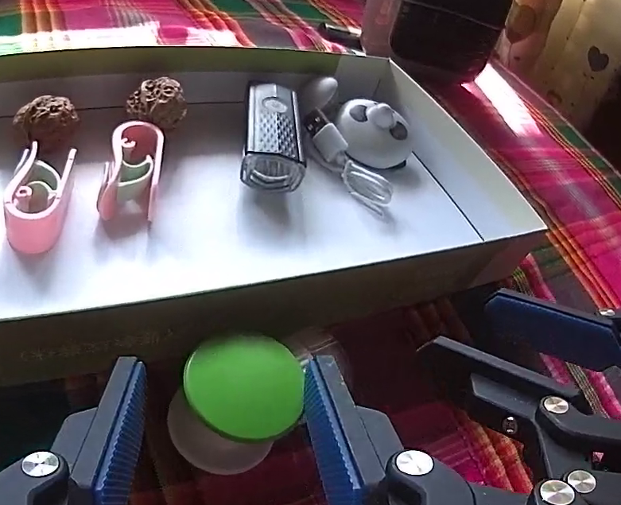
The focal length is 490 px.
(1) How much extra depth does pixel (568, 45) have over pixel (566, 235)? Tell me briefly.
Solution: From the viewpoint, pixel (568, 45) is farther than pixel (566, 235) by approximately 504 millimetres.
(2) Is it pixel (497, 161) or pixel (37, 263) that's closer to the camera? Tell me briefly.
Solution: Comparing pixel (497, 161) with pixel (37, 263), the nearer to the camera is pixel (37, 263).
(3) how far away is the green-capped jar from the camera in this shot
Tell me briefly.
Solution: Looking through the camera, the green-capped jar is about 117 millimetres away.
